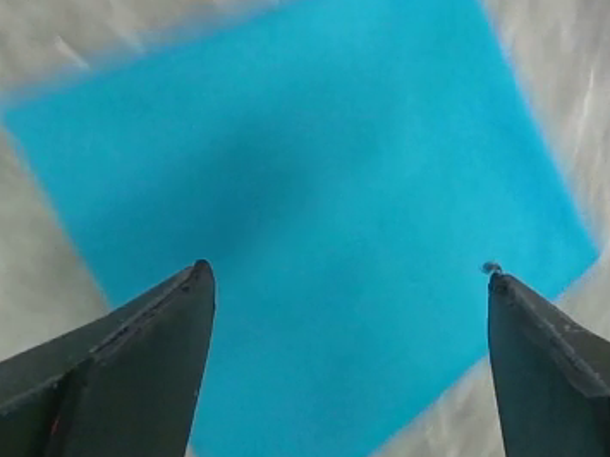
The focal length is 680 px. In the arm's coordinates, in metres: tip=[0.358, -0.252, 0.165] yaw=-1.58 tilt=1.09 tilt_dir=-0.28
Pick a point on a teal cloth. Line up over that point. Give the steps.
Teal cloth: pixel (337, 145)
Spot straight below the gripper: (197, 292)
Error right in the image ≈ 0.061 m
Error up in the image ≈ 0.070 m
Image right, in the arm's axes = (cos(yaw), sin(yaw)) = (cos(-1.58), sin(-1.58)) = (-0.009, -1.000)
Image up, in the arm's axes = (-sin(yaw), cos(yaw)) = (1.000, -0.009)
Move = error right × image right + error up × image up = 0.061 × (-0.009, -1.000) + 0.070 × (1.000, -0.009) = (0.069, -0.062) m
Goal = tip + move = (0.358, -0.252) + (0.069, -0.062) = (0.427, -0.314) m
Distance to move = √(0.069² + (-0.062)²) = 0.093 m
Lined up before the move (within 0.02 m)? 0.093 ≥ 0.02, so no
